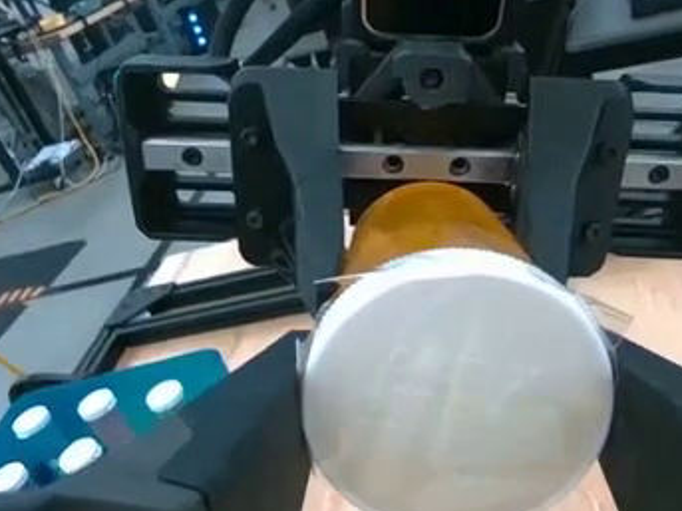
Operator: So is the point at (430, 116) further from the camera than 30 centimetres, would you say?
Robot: No
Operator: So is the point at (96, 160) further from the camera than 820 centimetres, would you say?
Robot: No
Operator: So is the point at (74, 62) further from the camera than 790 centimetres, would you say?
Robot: No
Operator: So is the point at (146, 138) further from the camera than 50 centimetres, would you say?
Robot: No
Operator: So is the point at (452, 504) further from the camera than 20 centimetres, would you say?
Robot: No
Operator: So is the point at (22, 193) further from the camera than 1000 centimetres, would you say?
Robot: No
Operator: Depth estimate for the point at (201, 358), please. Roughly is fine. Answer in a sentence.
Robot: The point at (201, 358) sits 50 centimetres from the camera.
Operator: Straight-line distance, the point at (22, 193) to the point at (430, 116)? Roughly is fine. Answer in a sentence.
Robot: Measured point to point, the point at (22, 193) and the point at (430, 116) are 455 centimetres apart.
